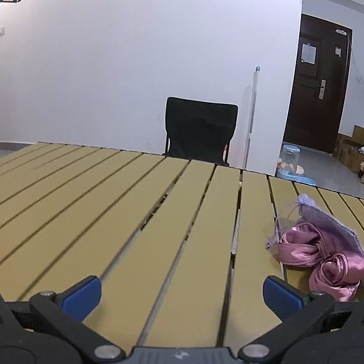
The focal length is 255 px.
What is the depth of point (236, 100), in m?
1.562
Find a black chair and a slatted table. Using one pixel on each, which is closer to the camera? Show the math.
Black chair: pixel (201, 131), depth ≈ 124.1 cm
Slatted table: pixel (82, 210), depth ≈ 34.7 cm
Comparison: 34.7 < 124.1
Closer to the camera: slatted table
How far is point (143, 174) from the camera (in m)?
0.488
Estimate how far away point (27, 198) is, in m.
0.361
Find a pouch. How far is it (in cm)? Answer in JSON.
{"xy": [330, 226], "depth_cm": 23.8}
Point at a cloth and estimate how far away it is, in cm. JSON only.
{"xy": [324, 261], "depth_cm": 22.9}
